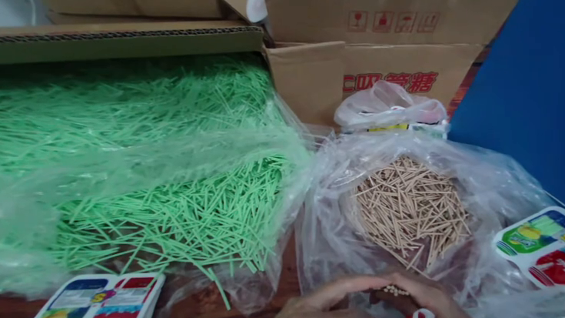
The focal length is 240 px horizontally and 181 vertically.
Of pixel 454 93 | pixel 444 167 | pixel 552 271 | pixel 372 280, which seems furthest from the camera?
pixel 454 93

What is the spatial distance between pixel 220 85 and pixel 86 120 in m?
0.223

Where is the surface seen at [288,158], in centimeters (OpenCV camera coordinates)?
(1.5, -0.3, 47.9)

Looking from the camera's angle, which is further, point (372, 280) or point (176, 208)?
point (176, 208)

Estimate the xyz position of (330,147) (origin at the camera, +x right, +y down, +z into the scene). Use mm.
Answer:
(89, -27, 435)

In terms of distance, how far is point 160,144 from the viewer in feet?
1.565

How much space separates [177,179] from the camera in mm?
491

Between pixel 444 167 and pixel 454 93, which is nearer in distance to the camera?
pixel 444 167

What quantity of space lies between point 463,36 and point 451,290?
649 mm

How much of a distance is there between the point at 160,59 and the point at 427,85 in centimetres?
59.5

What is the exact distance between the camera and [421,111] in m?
0.477

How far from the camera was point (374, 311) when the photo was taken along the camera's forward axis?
0.283 m

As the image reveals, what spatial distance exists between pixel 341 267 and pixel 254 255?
0.144 metres

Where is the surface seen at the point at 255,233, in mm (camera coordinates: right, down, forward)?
(-41, 168, 434)

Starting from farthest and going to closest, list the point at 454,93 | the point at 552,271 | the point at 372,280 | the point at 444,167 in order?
the point at 454,93 > the point at 444,167 > the point at 552,271 > the point at 372,280

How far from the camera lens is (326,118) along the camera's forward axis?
549 millimetres

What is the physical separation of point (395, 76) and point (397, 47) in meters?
0.086

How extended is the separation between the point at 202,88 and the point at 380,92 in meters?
0.388

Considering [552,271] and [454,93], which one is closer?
[552,271]

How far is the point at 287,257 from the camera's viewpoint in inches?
15.96

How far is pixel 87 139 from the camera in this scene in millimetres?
482

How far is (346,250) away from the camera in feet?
1.169

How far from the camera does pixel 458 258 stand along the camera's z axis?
339 mm
